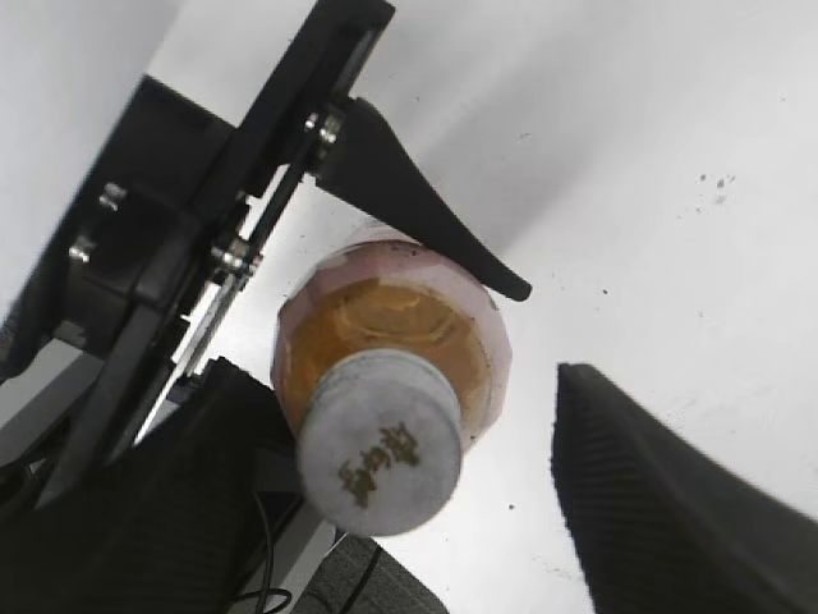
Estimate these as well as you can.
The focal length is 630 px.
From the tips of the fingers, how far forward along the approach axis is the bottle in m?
Estimated 0.007 m.
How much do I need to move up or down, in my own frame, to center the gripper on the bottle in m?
I'd say 0.010 m up.
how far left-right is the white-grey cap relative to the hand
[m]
Approximately 0.005 m left.
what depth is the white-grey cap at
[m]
Roughly 0.109 m from the viewpoint.
